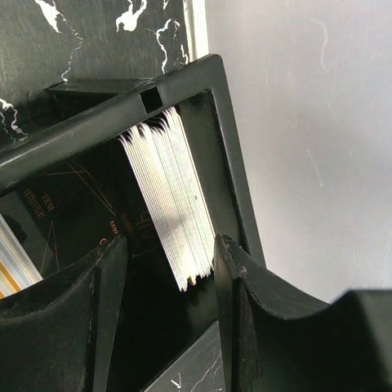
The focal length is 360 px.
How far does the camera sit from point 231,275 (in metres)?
0.097

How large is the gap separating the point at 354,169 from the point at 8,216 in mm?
181

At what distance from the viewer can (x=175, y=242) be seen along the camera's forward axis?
0.165 m

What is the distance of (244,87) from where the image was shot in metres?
0.249

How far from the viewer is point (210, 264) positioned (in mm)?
183

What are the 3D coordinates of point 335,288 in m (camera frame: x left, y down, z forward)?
(-0.096, 0.064, 0.246)

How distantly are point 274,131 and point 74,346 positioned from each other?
0.656 ft

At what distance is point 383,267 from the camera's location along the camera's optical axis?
0.211 metres

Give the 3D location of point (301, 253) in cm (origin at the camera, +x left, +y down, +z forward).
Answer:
(-7.7, 4.2, 26.0)

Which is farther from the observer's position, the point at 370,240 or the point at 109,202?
the point at 370,240

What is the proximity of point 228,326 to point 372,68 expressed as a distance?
15.0 cm

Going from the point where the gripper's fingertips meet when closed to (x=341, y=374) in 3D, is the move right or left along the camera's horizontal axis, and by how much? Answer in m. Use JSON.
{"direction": "right", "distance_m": 0.027}

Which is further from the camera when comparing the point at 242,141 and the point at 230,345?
the point at 242,141

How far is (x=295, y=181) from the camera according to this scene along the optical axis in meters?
0.244

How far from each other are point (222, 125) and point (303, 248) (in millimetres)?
151

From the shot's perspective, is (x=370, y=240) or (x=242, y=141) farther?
(x=242, y=141)

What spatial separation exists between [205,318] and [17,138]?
0.401 ft

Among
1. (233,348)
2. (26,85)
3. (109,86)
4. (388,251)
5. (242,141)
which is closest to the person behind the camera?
(233,348)

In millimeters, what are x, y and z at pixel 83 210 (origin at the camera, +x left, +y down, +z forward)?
(55, 7, 171)

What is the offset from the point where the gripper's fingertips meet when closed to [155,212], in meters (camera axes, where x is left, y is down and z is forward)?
(0.006, -0.012, 0.005)

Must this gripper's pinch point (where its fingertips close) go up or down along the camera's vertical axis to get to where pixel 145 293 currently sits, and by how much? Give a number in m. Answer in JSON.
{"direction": "down", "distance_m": 0.032}

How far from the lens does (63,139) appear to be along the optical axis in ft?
0.329

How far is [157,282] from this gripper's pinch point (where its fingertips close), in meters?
0.048

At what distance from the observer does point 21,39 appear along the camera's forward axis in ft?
0.502

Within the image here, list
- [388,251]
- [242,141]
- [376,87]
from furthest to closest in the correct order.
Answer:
1. [242,141]
2. [388,251]
3. [376,87]

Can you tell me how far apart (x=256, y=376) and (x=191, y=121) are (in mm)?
105

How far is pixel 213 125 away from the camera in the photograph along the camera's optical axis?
0.140 metres
